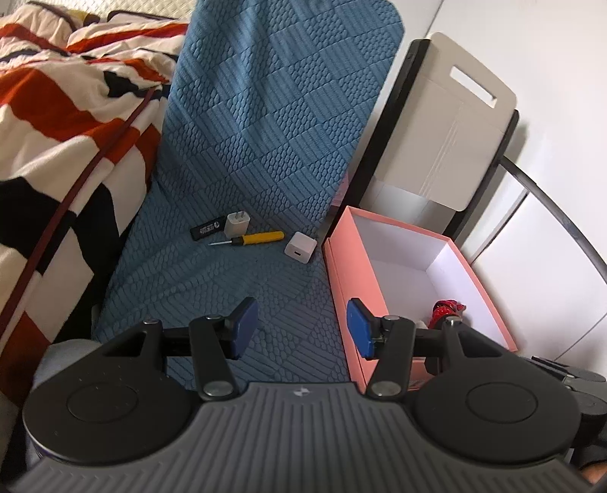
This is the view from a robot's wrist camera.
Estimate the distance between the camera and the point at (452,307). (Unit: metres) Tell me briefly.
The point at (452,307) sits 0.527 m from the camera.
Depth to the point at (242,118), please. (Unit: metres) Use a full sentence.
The z-distance from the camera to the point at (242,118) is 0.459 m.
Which one is more in the foreground, the point at (218,256) or the point at (449,208)? Use a full sentence.
From the camera's viewpoint, the closer of the point at (218,256) and the point at (449,208) is the point at (218,256).
Looking at this photo, what's the depth of the point at (518,164)? (Unit: metres) Use a full sentence.
The range from the camera to the point at (518,164) is 0.563 m.
As seen in the photo, which lies farther from the camera: the point at (427,134) or the point at (102,395)? Use a full sentence.
Of the point at (427,134) and the point at (102,395), the more remote from the camera is the point at (427,134).
How far is the point at (452,307) to the point at (218,256)? (Unit: metres) Use a full sentence.
The direct distance between the point at (452,307) and the point at (218,256) works out to 0.483 m.
